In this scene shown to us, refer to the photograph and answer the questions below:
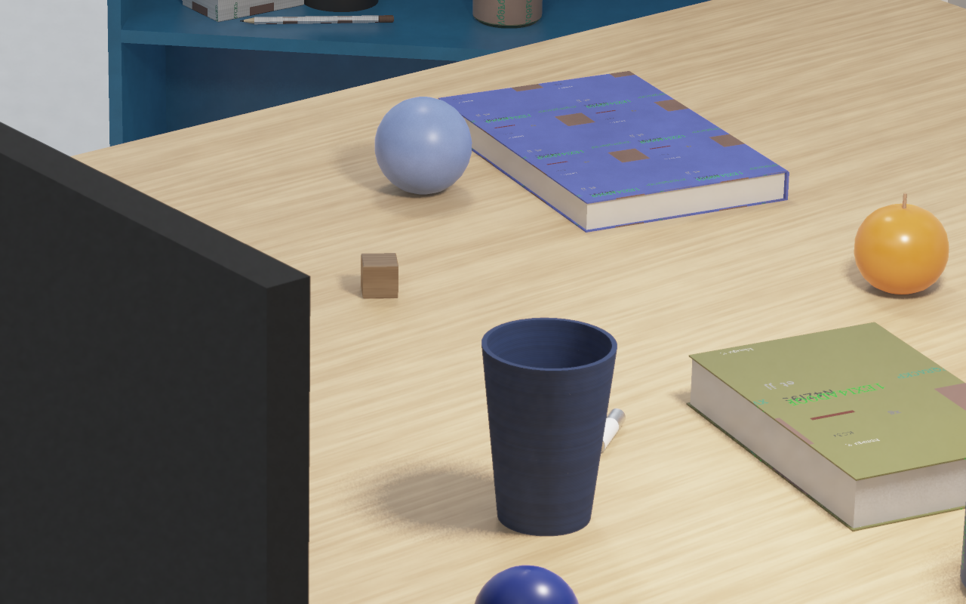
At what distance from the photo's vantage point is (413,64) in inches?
149.25

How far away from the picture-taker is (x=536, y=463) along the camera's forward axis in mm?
2092

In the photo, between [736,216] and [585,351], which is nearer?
[585,351]

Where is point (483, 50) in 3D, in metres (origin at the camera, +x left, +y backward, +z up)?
(0.000, -3.540, 0.234)

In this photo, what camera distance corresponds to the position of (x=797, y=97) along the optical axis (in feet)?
9.222

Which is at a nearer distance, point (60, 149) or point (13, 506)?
point (13, 506)

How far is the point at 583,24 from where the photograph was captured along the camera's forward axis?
11.863 feet

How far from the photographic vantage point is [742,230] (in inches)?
100.65

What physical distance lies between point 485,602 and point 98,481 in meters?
0.465

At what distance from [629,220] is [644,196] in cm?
1.9

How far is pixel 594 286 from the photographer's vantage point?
8.065 ft

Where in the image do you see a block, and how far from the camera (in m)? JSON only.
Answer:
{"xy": [379, 275], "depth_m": 2.425}

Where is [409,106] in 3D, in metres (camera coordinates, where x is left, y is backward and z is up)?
(0.050, -2.580, 0.132)

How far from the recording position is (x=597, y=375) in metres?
2.077

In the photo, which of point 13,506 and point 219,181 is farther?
point 219,181

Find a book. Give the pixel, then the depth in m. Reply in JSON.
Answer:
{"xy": [616, 152], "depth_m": 2.631}

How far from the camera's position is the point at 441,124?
257.2 centimetres

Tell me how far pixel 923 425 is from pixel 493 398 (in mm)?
265

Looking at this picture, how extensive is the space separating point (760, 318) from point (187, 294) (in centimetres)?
102.8
